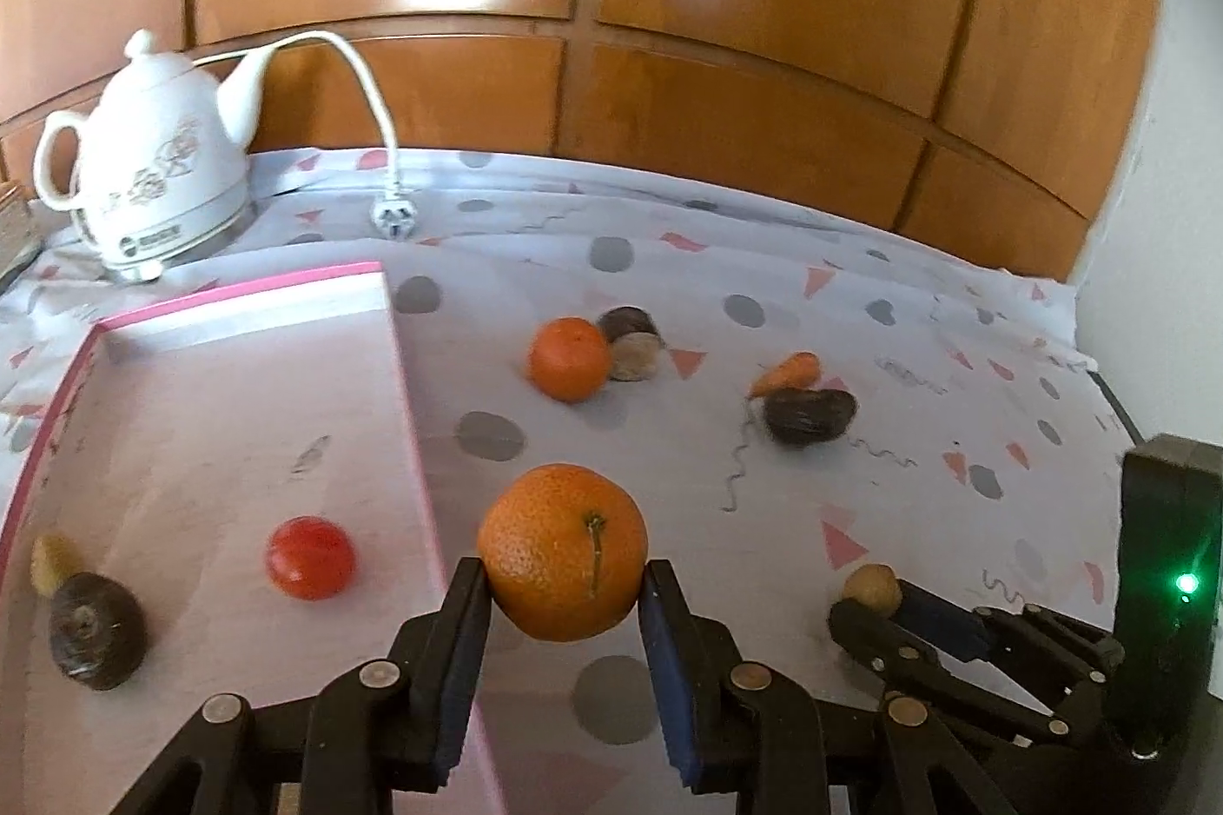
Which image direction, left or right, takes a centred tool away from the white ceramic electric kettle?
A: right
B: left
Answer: A: right
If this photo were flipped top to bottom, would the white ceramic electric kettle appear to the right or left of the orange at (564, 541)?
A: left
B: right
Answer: A: left
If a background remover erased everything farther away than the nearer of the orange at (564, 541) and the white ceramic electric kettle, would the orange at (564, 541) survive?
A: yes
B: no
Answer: A: yes
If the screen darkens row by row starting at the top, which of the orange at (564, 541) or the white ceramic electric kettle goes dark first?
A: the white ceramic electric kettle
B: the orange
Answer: A: the white ceramic electric kettle
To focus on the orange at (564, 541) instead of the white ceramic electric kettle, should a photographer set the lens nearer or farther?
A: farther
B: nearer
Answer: B: nearer
